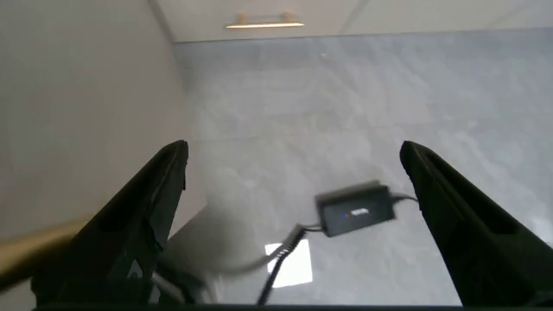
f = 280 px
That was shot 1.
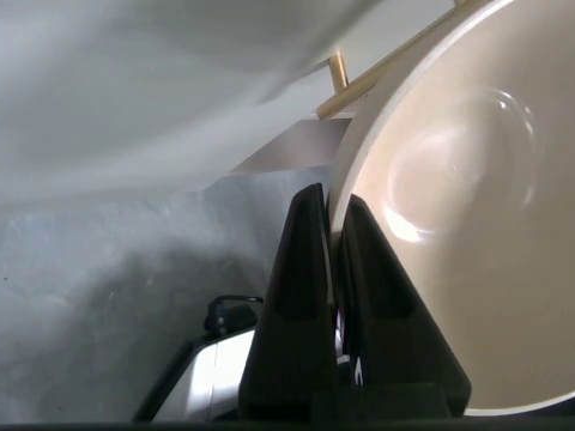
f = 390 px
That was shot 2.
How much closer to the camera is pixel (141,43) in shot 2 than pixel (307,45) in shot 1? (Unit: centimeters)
66.0 centimetres.
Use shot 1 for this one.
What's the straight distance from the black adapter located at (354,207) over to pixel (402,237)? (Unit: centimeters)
Around 18.7 centimetres.
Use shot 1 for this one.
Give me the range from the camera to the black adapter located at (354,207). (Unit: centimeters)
Around 74.8 centimetres.
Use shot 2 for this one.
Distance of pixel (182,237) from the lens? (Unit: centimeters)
Around 76.9 centimetres.
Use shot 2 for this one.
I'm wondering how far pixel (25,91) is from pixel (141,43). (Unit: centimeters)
Around 7.1 centimetres.
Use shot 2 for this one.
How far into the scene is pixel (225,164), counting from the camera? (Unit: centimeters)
Around 48.3 centimetres.
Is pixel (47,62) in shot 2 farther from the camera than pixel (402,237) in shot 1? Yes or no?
No.
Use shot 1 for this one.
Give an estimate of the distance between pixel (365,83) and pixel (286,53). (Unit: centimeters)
Around 25.2 centimetres.
